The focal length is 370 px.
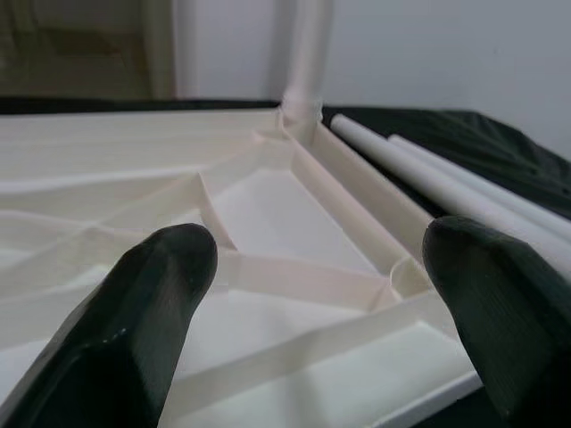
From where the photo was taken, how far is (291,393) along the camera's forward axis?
0.542ft

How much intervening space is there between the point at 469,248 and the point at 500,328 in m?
0.018

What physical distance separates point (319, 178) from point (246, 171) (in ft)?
0.213

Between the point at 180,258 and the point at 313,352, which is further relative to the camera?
the point at 313,352

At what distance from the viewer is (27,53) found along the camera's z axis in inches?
34.14

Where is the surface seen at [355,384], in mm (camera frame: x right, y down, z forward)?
(31, 81, 171)

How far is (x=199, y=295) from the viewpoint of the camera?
0.093 meters

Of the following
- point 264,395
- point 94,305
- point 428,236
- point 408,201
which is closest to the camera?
point 94,305

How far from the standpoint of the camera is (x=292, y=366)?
0.572 ft

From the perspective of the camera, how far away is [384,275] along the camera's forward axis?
228 millimetres

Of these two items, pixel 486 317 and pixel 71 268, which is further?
pixel 71 268

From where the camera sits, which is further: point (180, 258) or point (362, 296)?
point (362, 296)

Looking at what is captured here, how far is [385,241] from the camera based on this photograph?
240mm

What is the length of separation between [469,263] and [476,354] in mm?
20

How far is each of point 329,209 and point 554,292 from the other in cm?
22.9

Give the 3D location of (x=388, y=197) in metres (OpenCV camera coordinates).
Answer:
(0.076, -0.013, 0.278)

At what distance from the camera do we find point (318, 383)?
0.561 feet

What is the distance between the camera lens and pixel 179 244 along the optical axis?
0.082m

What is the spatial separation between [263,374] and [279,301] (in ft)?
0.174

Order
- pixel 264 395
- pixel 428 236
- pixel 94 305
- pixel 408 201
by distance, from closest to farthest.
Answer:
pixel 94 305 → pixel 428 236 → pixel 264 395 → pixel 408 201

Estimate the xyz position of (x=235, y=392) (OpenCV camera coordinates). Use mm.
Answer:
(-24, 80, 160)

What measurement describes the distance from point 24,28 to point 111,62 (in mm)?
198

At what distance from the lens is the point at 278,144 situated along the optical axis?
1.077 feet
